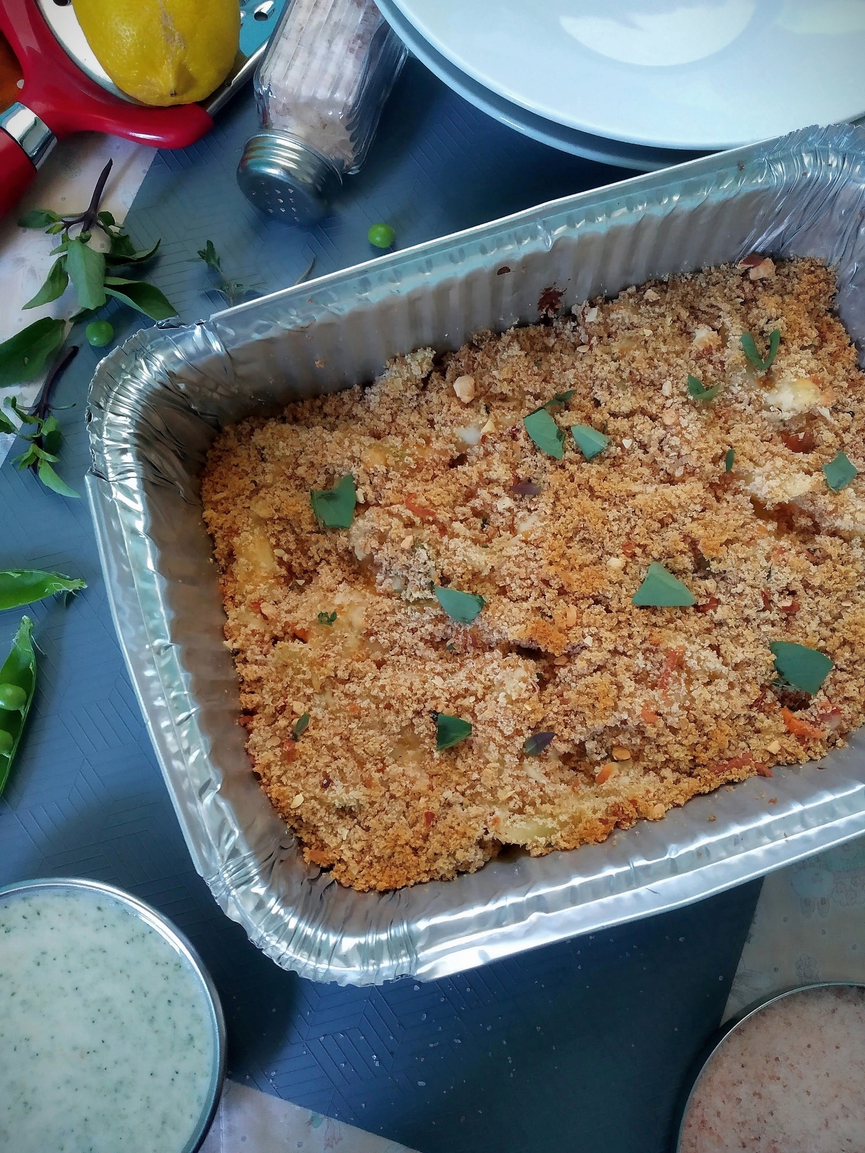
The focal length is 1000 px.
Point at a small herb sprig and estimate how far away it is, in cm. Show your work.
Position in the image: (94, 262)
Edge pixels: (34, 208), (166, 319)
Apparent span = sqrt((166 - 34)**2 + (319 - 208)**2) = 172 px
True span ~ 6.8 cm
Distance from the camera = focal length * true span / apparent span = 1000 * 6.8 / 172 = 39.5 cm
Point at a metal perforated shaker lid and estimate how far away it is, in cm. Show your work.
Position in the image: (287, 177)
Edge pixels: (243, 151), (328, 203)
Apparent span = sqrt((328 - 243)**2 + (203 - 151)**2) = 100 px
True span ~ 3.9 cm
Distance from the camera = focal length * true span / apparent span = 1000 * 3.9 / 100 = 39.0 cm
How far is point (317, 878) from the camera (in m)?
0.342
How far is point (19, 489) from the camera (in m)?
0.409
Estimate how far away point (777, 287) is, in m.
0.378
